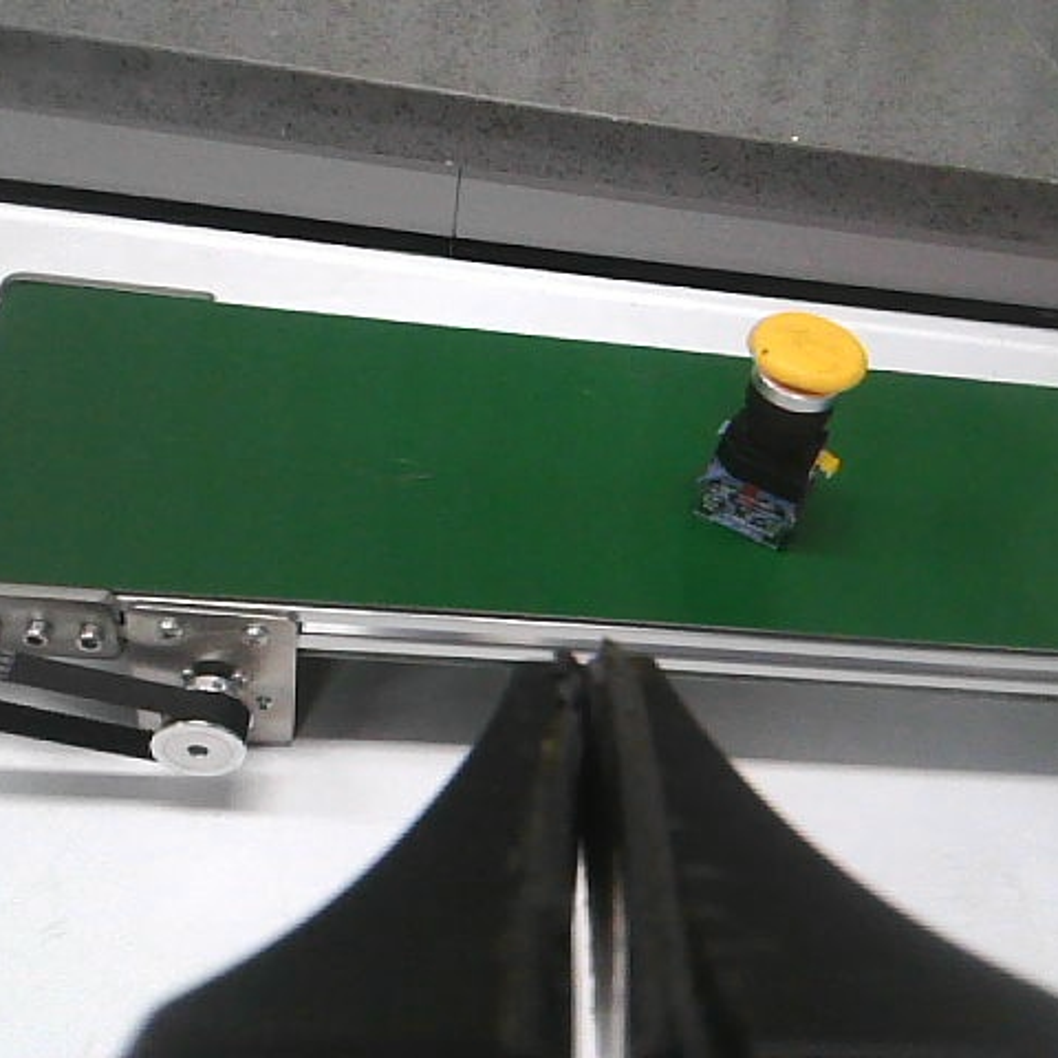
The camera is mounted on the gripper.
**Question:** How wide does the yellow button at (x=805, y=353) measure? Answer in centimetres.
**Answer:** 3.6 cm.

**Question:** In this picture, how far from the camera is the yellow button at (x=805, y=353)? Answer in centimetres.
**Answer:** 33.6 cm.

